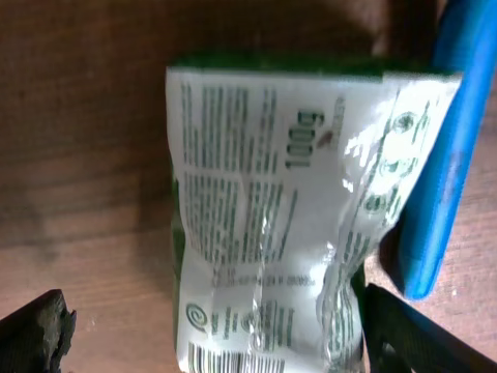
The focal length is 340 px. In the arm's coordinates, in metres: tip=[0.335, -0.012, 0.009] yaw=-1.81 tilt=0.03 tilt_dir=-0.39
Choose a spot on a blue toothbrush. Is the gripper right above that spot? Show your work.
Blue toothbrush: pixel (475, 19)
Spot straight below the gripper: (201, 309)
Error right in the image ~ 0.054 m
Error up in the image ~ 0.074 m
Image right, in the arm's axes = (cos(yaw), sin(yaw)) = (cos(-1.81), sin(-1.81)) = (-0.237, -0.972)
Image up, in the arm's axes = (-sin(yaw), cos(yaw)) = (0.972, -0.237)
Move = error right * image right + error up * image up = 0.054 * (-0.237, -0.972) + 0.074 * (0.972, -0.237) = (0.059, -0.070) m
New position = tip + move = (0.335, -0.012) + (0.059, -0.070) = (0.394, -0.082) m
Distance to move = sqrt(0.059**2 + (-0.070)**2) = 0.092 m
Lined up (within 0.02 m)? 0.092 >= 0.02, so no
